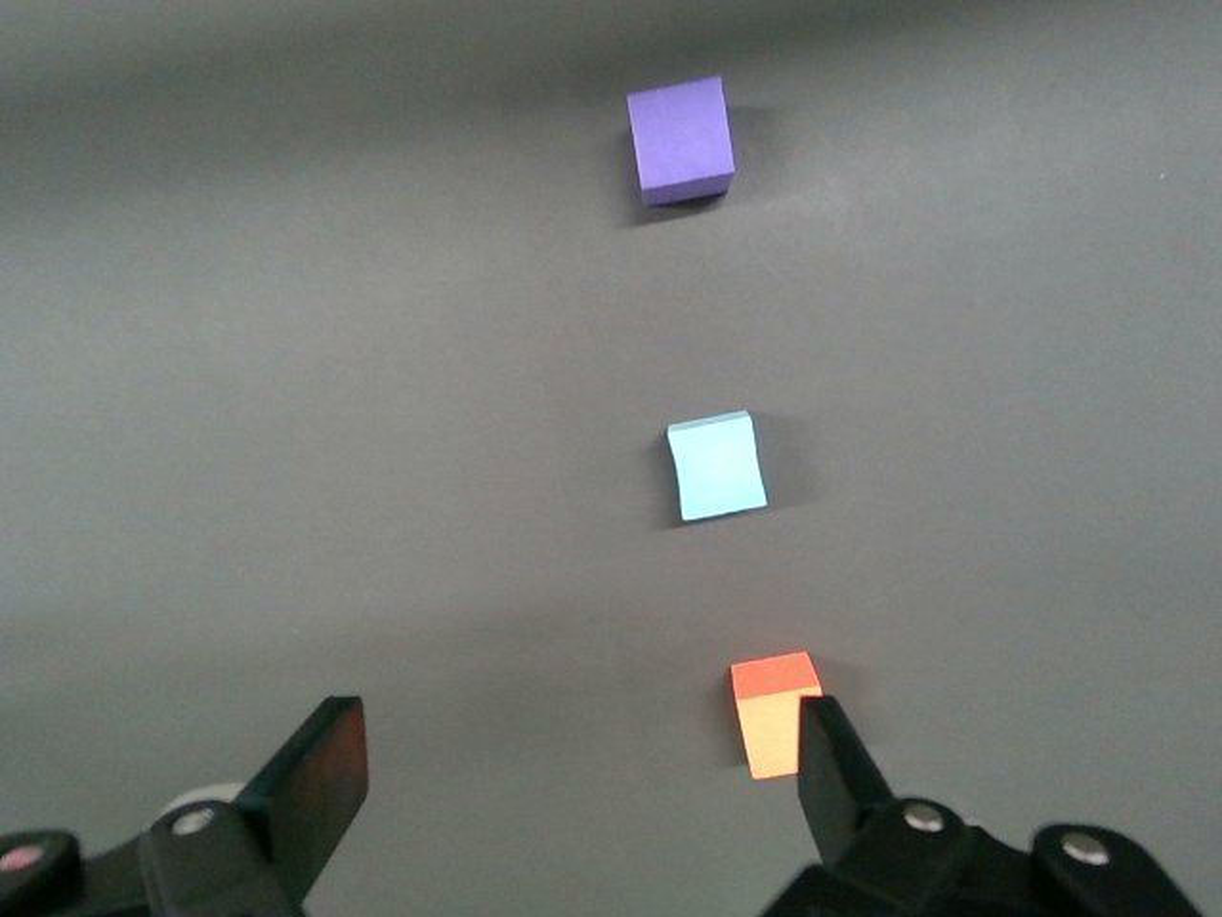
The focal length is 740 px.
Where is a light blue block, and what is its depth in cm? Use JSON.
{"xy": [715, 447], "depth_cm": 49.5}
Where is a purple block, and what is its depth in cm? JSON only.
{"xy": [680, 125], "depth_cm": 47.5}
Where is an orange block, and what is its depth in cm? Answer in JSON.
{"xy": [770, 686], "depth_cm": 53.8}
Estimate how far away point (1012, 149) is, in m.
0.511
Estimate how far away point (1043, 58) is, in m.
0.502
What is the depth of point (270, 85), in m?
0.548
